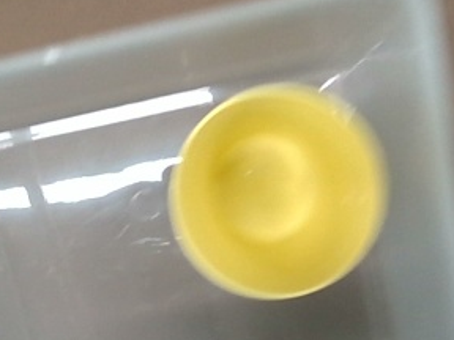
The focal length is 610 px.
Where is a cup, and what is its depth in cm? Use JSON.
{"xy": [279, 175], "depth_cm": 29.1}
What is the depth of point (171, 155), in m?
0.309
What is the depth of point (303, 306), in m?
0.315
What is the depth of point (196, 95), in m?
0.303
